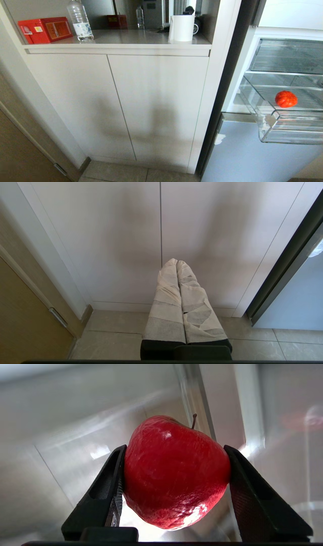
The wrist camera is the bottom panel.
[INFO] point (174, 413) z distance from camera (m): 1.108
